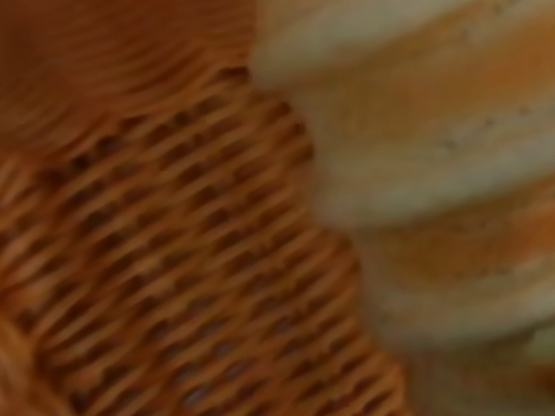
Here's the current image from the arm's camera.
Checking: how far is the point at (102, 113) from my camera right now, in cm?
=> Close to 16.8 cm.
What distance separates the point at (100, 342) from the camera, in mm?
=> 169 mm from the camera.
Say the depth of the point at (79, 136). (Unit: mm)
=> It's roughly 168 mm from the lens.
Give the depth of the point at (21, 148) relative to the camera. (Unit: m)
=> Approximately 0.167 m.
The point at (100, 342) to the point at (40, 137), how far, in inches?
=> roughly 1.5 in
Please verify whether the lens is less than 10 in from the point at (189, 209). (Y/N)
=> Y
